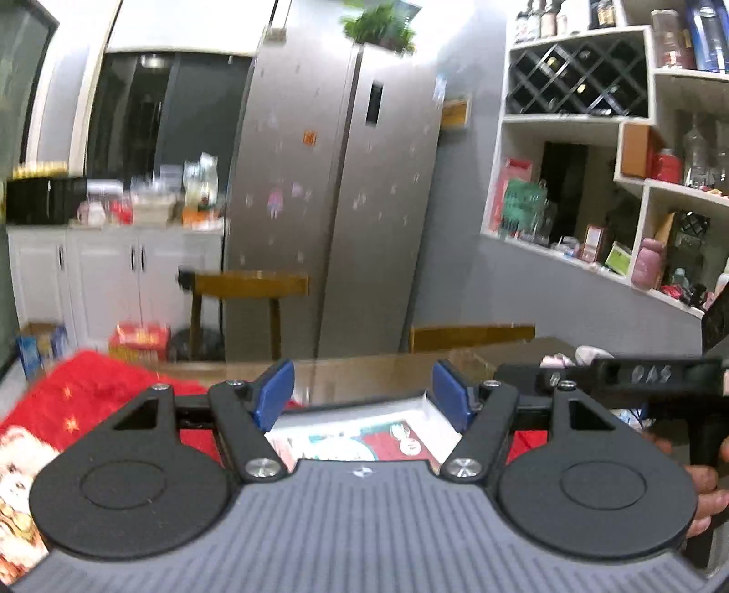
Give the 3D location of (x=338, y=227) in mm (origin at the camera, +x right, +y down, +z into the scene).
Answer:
(-118, -265, 1513)

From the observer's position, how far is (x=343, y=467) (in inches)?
2.41

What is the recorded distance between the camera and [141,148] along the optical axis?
1.71 meters

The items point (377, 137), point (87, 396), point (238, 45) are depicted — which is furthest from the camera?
point (238, 45)

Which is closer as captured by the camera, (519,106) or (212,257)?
(519,106)

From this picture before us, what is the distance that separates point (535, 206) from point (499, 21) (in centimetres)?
99.7

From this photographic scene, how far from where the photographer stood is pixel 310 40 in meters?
1.17

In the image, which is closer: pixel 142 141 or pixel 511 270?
pixel 511 270

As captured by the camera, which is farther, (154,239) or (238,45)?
(238,45)

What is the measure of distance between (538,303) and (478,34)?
1413 millimetres

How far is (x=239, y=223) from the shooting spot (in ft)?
4.38

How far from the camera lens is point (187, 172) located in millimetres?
1686

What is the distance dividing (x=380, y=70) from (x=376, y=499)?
5.420ft

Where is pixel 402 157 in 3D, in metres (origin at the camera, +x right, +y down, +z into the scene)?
(0.178, -0.613, 1.534)

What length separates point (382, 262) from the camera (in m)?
1.66

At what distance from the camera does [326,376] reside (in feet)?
2.10

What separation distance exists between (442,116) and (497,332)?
4.077ft

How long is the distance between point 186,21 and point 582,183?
241.9cm

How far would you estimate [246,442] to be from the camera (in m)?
0.07

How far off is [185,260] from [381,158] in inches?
43.71

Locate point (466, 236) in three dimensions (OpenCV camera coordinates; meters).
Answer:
(0.469, -0.237, 1.525)

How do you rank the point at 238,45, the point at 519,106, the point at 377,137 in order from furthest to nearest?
the point at 238,45
the point at 377,137
the point at 519,106

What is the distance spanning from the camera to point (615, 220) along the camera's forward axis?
39.81 inches
